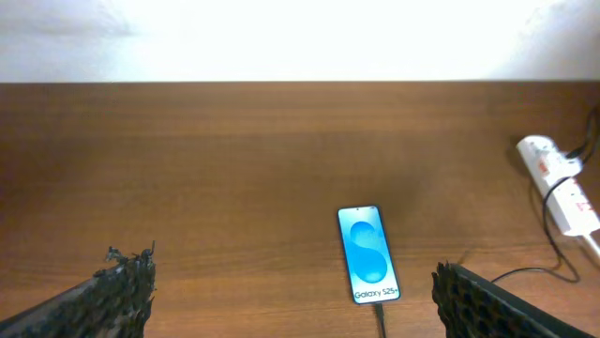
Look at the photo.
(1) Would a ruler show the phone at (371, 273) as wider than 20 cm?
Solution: Nope.
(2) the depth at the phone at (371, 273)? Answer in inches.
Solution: About 19.3 in from the camera.
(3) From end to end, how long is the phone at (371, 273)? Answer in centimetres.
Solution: It's 15.7 cm long.
